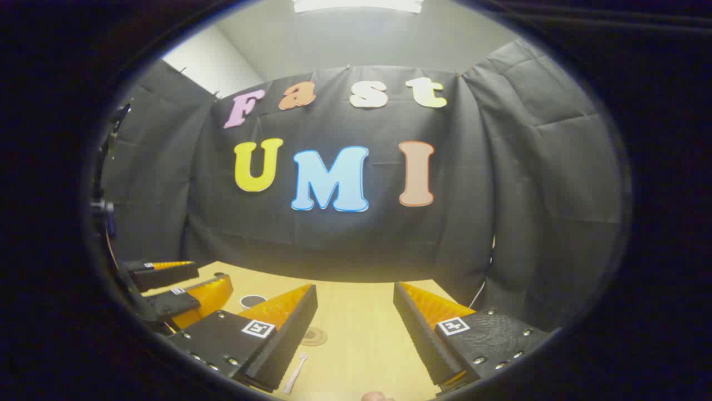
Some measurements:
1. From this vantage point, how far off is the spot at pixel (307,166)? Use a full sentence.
Seen from the camera, the spot at pixel (307,166) lies at a depth of 28.2 inches.
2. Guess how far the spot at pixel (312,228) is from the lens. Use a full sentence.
The estimated depth of the spot at pixel (312,228) from the camera is 28.2 inches.
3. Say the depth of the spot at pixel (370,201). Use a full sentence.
The range from the camera to the spot at pixel (370,201) is 27.5 inches.
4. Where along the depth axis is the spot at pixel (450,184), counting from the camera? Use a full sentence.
The picture puts the spot at pixel (450,184) at a depth of 26.6 inches.
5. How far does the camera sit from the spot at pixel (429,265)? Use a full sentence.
In camera coordinates, the spot at pixel (429,265) has a depth of 27.4 inches.
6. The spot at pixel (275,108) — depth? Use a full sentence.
The z-distance from the camera to the spot at pixel (275,108) is 28.7 inches.
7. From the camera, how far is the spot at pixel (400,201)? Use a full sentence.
The distance from the camera to the spot at pixel (400,201) is 27.0 inches.
